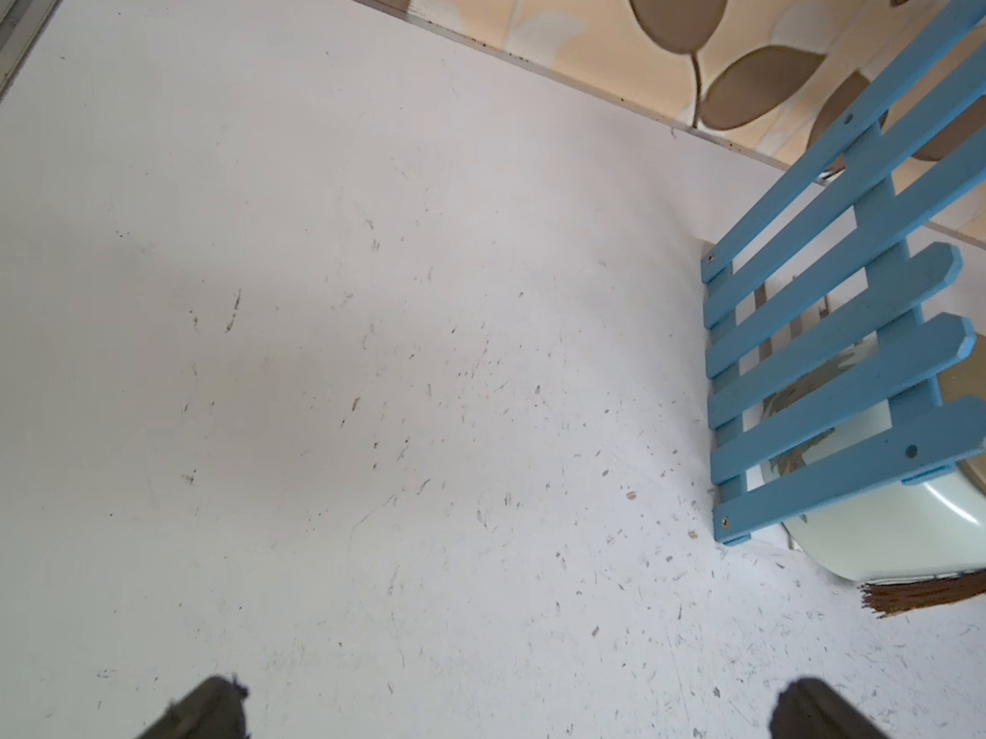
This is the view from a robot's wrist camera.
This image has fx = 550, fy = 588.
The gripper tips — how far from the brown tassel at [894, 599]? Roughly is fine.
=> 0.34 meters
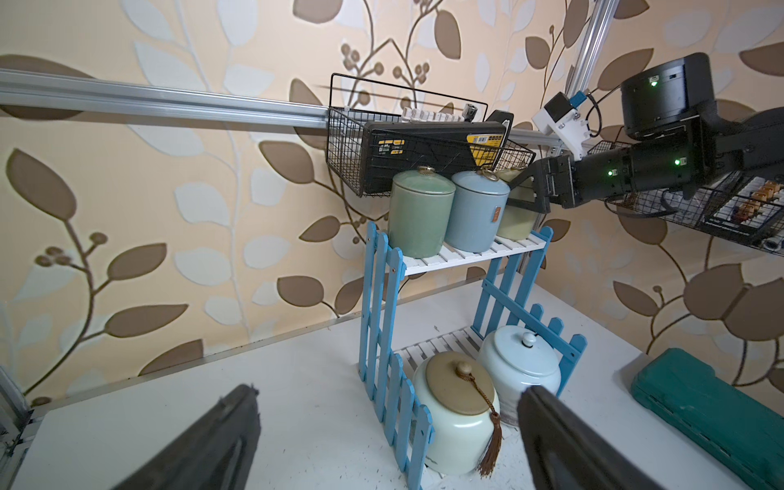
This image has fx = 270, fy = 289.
The gripper tips — how far from the dark green canister at [423, 191]? Roughly is fine.
=> 0.25 meters
